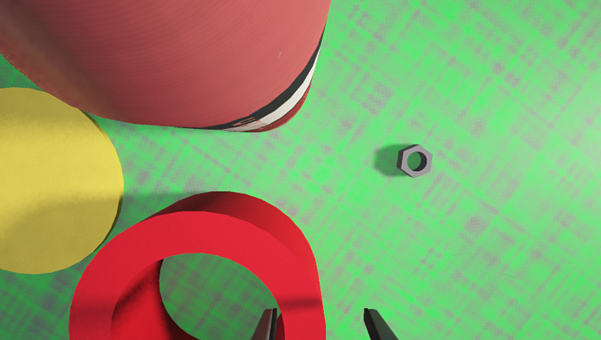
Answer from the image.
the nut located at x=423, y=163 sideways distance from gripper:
6.1cm to the right.
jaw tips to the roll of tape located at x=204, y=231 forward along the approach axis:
1.2cm.
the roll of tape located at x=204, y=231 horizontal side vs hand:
Left.
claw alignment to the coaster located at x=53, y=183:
14.4cm to the left and 4.4cm up.
